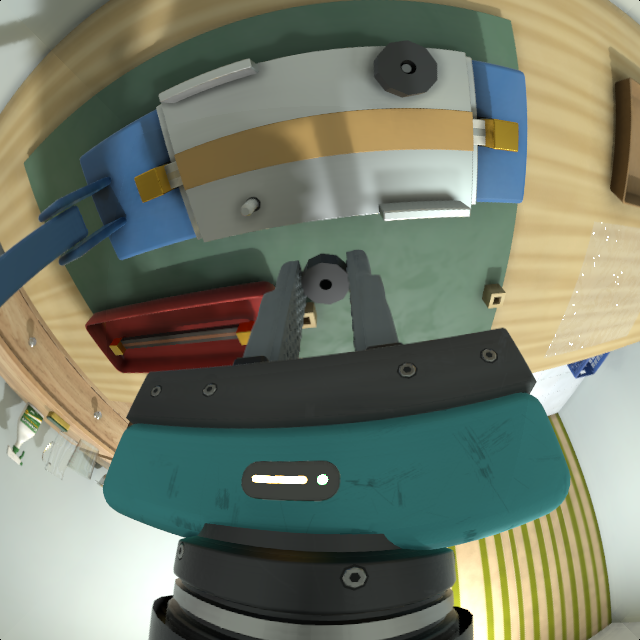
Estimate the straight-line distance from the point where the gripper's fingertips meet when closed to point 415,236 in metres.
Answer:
0.100

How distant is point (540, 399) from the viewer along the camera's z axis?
188.1 centimetres

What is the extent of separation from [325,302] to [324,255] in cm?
2.6

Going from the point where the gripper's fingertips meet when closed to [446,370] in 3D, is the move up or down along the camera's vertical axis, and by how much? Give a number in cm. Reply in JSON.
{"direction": "down", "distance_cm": 3.9}

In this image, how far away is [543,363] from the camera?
0.322 m

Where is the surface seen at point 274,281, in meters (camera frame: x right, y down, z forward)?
(-0.040, -0.034, 0.237)

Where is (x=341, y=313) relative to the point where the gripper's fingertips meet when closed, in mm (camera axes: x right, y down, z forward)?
(17, 21, 107)

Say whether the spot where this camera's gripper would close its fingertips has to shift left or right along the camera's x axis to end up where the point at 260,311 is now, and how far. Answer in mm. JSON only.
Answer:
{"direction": "left", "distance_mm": 29}

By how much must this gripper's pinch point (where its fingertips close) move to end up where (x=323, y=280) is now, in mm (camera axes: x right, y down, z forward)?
(-1, 6, -1)

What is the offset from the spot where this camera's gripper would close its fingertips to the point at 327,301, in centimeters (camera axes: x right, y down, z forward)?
(0.1, 1.7, -0.3)

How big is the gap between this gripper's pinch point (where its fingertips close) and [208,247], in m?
0.124

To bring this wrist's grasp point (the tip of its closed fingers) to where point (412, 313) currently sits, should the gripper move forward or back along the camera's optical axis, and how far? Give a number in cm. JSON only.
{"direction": "forward", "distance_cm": 10.5}

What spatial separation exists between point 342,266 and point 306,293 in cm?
2.4

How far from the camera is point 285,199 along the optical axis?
126 mm

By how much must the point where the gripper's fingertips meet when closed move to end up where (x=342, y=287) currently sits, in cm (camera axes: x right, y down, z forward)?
(0.8, 1.0, -0.9)

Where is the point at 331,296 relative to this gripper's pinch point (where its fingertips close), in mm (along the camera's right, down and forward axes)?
(3, 15, -5)

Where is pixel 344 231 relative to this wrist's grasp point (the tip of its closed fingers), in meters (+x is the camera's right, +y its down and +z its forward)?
(0.016, -0.042, 0.055)

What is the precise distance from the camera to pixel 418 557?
0.029 meters

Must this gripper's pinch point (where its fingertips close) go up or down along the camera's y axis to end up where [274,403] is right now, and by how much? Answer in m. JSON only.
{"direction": "down", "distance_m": 0.047}

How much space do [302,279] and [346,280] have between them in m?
0.023
